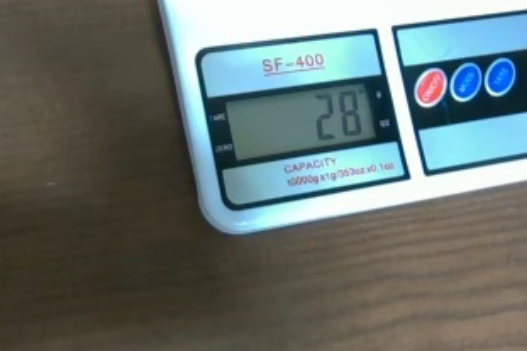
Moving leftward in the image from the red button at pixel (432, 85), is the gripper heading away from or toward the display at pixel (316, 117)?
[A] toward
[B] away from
A

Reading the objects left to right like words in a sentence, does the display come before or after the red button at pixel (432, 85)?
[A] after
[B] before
B

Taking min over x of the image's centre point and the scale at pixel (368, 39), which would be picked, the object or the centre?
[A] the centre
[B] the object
A

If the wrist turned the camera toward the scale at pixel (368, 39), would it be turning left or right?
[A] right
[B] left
A

